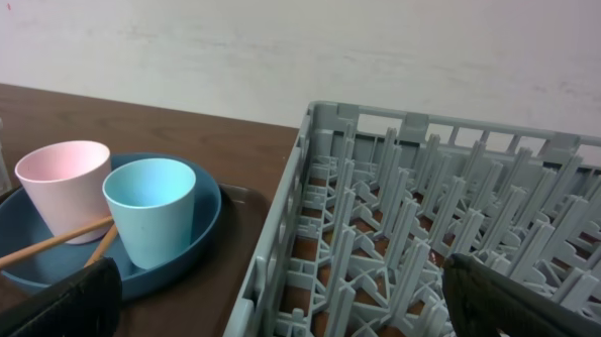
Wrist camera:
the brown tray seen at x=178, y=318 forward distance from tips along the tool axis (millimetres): 119
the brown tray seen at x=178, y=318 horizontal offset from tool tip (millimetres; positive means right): -80
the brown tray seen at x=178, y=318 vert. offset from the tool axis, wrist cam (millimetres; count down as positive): 154
